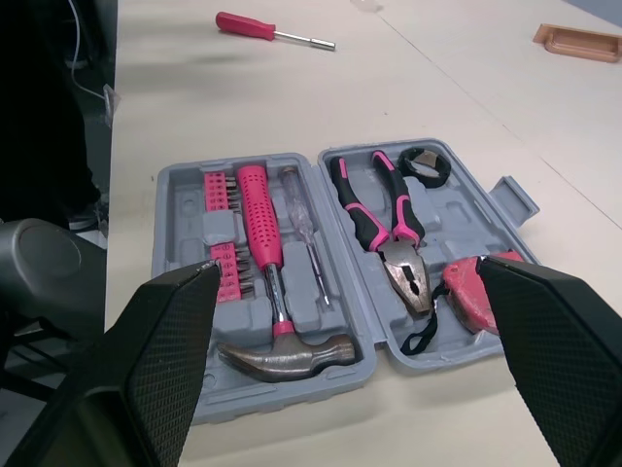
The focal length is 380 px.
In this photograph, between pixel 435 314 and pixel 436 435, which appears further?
pixel 435 314

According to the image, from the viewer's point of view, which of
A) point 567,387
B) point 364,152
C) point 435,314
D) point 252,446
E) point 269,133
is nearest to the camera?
point 567,387

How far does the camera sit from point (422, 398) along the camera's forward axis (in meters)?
0.21

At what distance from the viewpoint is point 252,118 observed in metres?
0.39

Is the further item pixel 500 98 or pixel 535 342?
pixel 500 98

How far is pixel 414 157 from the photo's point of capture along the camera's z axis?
34.0 centimetres

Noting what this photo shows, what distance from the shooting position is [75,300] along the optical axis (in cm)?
35.3

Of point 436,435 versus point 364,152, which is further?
point 364,152

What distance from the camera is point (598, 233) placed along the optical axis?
0.991 feet

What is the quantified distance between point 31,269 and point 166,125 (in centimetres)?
17.8

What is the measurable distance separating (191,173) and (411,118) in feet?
0.78

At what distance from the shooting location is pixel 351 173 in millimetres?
326

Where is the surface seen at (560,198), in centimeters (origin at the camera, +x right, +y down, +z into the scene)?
(21.3, -3.1, 32.9)

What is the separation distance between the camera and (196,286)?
87mm

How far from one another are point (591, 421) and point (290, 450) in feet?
0.53

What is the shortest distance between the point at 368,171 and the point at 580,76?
0.39 meters

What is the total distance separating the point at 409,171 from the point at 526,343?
254 mm

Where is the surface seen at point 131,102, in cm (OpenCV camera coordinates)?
(-19.5, -14.2, 40.8)

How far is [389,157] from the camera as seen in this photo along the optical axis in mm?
336

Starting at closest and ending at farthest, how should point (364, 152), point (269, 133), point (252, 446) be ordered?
point (252, 446) → point (364, 152) → point (269, 133)

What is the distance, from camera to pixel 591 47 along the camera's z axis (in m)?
0.55

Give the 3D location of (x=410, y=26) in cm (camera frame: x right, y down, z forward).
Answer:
(15.0, -32.4, 59.2)

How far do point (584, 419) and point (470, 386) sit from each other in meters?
0.17
